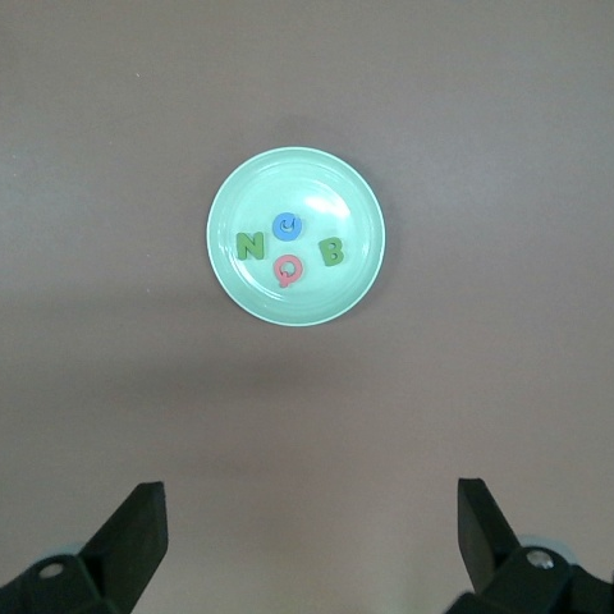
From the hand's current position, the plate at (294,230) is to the left.
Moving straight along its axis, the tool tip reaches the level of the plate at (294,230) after 17 in.
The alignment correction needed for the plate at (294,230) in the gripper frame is 2 in to the left and 4 in up.
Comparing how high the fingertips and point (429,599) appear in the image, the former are higher.
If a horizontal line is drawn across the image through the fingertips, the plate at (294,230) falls above it.
